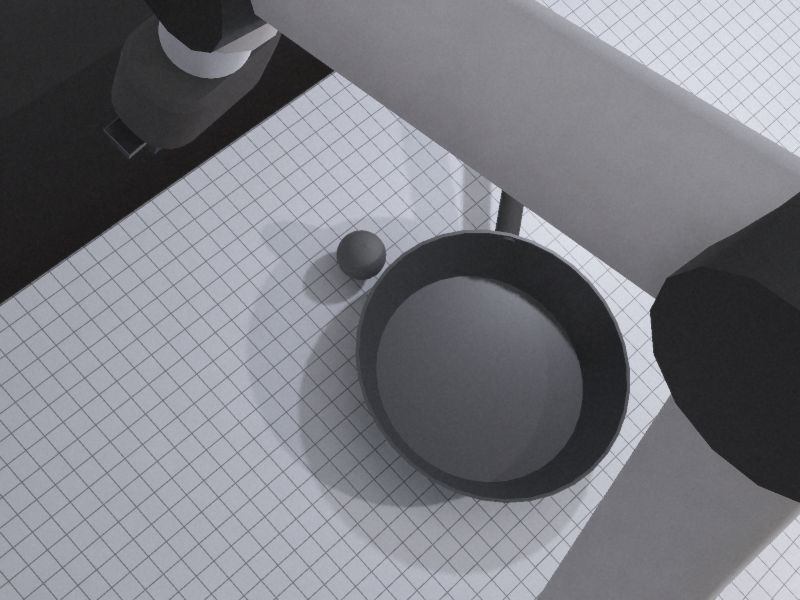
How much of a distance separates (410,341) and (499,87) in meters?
0.659

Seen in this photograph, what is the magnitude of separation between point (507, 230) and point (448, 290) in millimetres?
74

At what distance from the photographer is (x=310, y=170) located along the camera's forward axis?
117.1 cm

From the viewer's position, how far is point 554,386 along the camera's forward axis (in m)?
1.148

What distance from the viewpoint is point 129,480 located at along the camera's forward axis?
1032mm

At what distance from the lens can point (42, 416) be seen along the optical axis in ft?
3.390

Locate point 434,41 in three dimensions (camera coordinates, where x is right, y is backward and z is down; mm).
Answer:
(13, -499, -98)

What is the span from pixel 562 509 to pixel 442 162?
1.090ft

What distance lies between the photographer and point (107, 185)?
156.6 cm

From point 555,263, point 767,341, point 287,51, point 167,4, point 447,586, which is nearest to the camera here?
point 767,341

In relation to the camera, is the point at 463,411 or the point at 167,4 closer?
the point at 167,4

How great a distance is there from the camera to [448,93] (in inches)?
19.49

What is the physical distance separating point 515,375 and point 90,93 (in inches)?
20.67

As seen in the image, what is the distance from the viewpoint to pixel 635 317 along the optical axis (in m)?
1.198

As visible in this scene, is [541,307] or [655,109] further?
[541,307]

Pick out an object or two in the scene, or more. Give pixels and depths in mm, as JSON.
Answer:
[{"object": "ball", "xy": [361, 255], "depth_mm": 1107}]

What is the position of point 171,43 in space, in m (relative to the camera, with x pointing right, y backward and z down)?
(-0.120, -0.692, -0.135)

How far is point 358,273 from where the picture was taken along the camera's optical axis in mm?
1115
